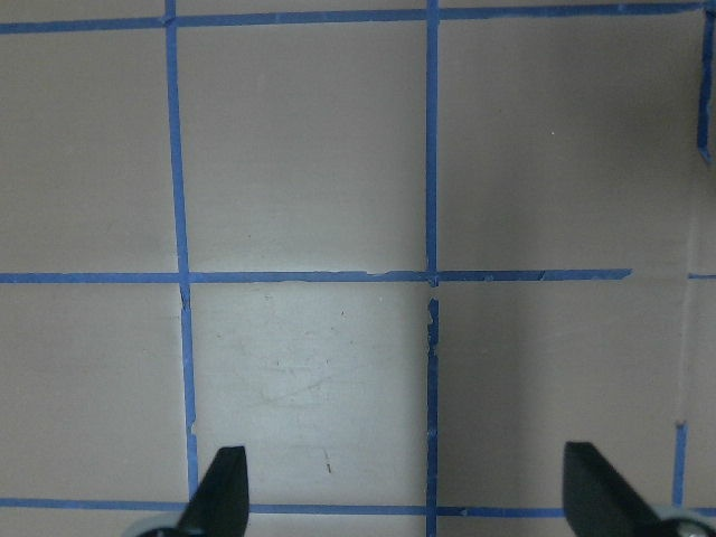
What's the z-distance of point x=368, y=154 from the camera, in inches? ~18.7 in
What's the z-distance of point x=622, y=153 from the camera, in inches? ~18.4 in
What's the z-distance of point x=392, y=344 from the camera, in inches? ~19.7 in
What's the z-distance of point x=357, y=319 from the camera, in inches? ~19.6 in
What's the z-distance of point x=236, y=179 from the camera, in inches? ~19.0 in
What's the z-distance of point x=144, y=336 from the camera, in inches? ~20.0 in
